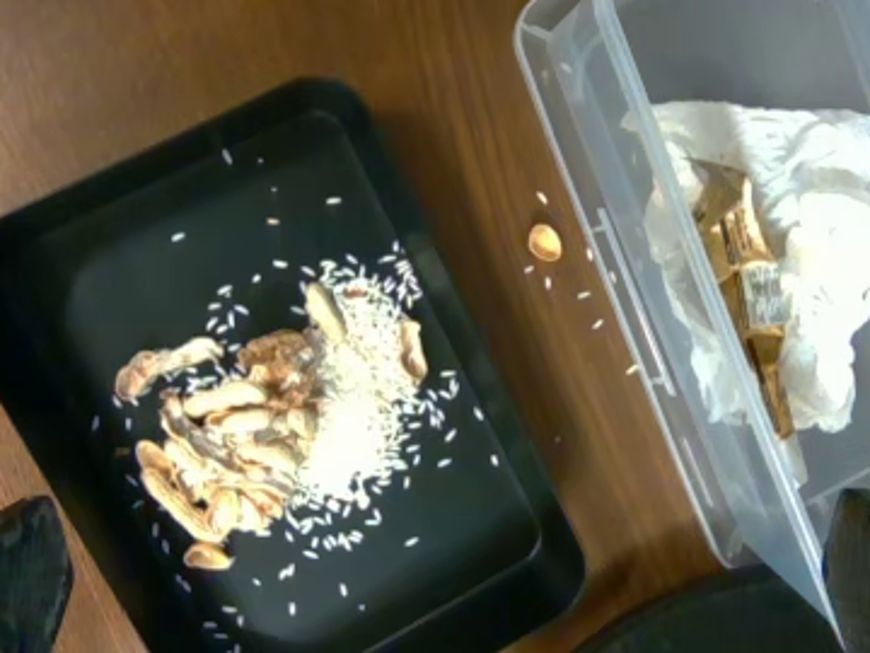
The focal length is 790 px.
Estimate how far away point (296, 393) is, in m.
0.36
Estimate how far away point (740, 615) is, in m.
0.42
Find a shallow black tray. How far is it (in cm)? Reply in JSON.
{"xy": [73, 281], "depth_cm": 35.3}
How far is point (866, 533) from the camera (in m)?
0.09
